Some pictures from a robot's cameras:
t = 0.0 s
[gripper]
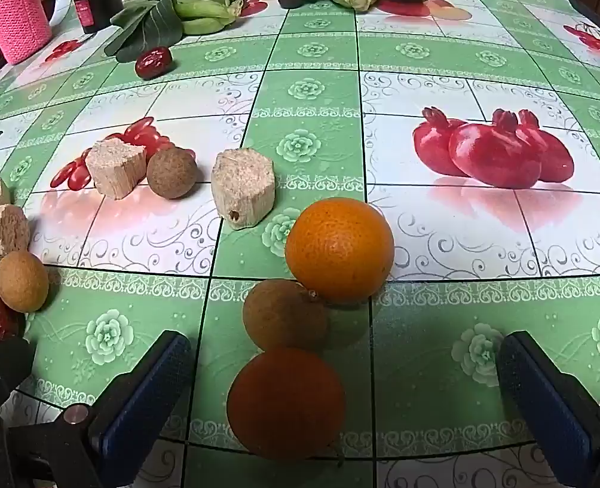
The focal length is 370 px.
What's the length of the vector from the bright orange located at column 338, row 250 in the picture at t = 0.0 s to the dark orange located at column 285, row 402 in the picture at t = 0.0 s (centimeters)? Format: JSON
{"estimate_cm": 4.4}
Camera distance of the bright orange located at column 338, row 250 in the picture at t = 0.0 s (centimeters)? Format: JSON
{"estimate_cm": 10.3}
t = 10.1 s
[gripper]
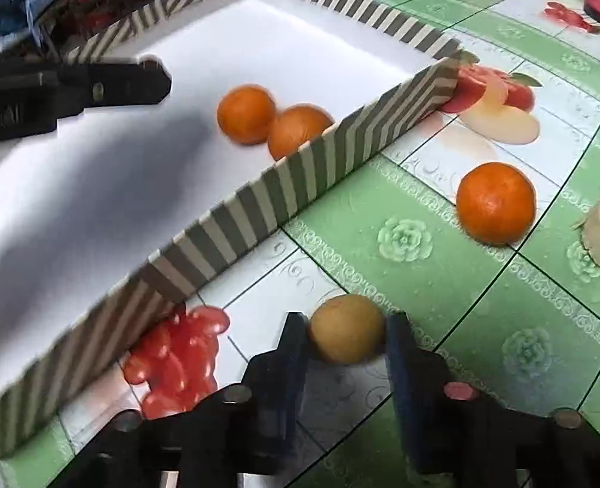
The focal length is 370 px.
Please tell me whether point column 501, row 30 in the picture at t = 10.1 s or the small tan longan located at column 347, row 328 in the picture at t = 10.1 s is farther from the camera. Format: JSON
{"estimate": "point column 501, row 30 in the picture at t = 10.1 s"}
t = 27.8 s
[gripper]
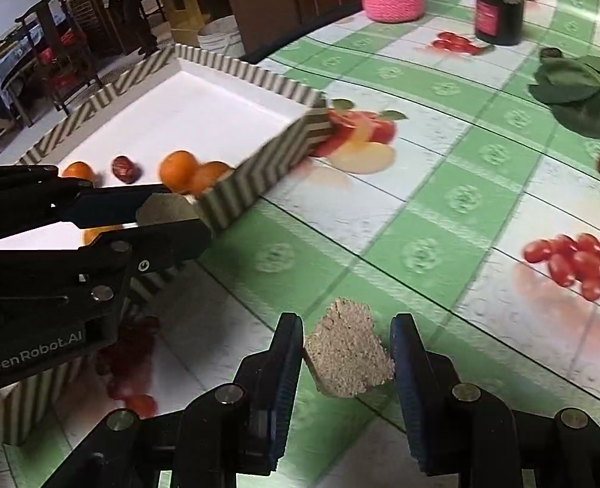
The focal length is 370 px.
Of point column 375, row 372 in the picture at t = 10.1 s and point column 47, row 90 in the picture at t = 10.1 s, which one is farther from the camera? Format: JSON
{"estimate": "point column 375, row 372 in the picture at t = 10.1 s"}
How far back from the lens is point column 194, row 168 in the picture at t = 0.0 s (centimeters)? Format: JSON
{"estimate_cm": 15.0}
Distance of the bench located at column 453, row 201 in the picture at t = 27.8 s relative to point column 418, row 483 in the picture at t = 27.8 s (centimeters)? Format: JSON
{"estimate_cm": 15.6}
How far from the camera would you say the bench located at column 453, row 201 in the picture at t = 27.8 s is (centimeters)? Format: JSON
{"estimate_cm": 20.4}
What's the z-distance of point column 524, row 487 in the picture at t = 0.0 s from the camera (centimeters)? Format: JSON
{"estimate_cm": 7.8}
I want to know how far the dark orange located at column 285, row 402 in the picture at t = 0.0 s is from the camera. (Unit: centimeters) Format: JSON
{"estimate_cm": 8.1}
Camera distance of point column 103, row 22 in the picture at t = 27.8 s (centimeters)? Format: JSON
{"estimate_cm": 279.3}
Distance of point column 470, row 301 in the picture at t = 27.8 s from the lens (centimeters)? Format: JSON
{"estimate_cm": 16.6}
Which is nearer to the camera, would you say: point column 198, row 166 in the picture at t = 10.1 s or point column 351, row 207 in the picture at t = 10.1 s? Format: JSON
{"estimate": "point column 351, row 207 in the picture at t = 10.1 s"}
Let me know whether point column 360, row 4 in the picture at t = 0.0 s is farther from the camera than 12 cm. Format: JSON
{"estimate": true}
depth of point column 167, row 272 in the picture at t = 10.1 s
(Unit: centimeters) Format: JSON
{"estimate_cm": 12.6}
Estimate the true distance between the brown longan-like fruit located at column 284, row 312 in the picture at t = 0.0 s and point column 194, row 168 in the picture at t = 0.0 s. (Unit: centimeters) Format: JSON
{"estimate_cm": 8.1}
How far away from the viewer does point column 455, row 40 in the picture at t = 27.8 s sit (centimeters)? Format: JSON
{"estimate_cm": 32.7}
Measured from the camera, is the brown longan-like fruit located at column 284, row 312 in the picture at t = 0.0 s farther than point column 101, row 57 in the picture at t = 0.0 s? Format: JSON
{"estimate": false}
